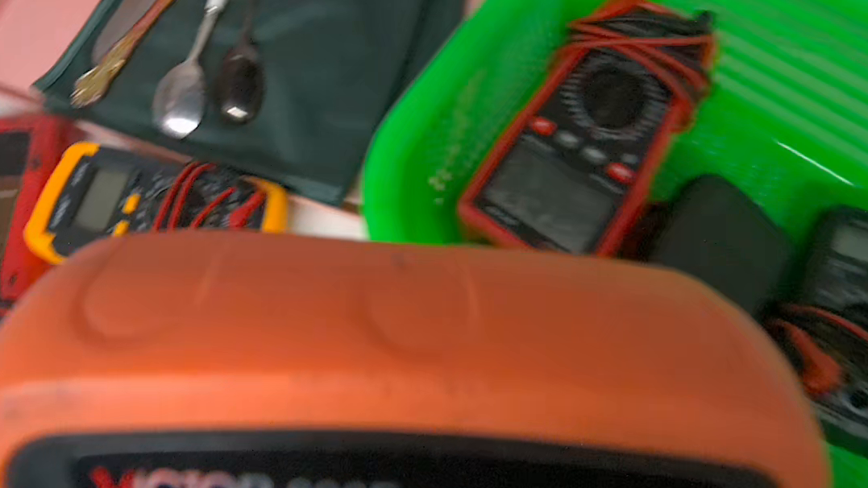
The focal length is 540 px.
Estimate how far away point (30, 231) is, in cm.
30.7
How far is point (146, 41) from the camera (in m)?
0.41
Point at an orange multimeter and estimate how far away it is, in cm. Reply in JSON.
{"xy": [341, 390], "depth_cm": 4.6}
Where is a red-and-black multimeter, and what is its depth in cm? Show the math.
Position in the image: (561, 182)
Edge pixels: (539, 90), (658, 166)
Size in the image = sqrt((658 - 539)**2 + (166 - 90)**2) = 141 px
True size ~ 7.3 cm
Depth = focal length * true size / size in the image = 540 * 7.3 / 141 = 28.0 cm
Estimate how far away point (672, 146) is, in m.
0.35
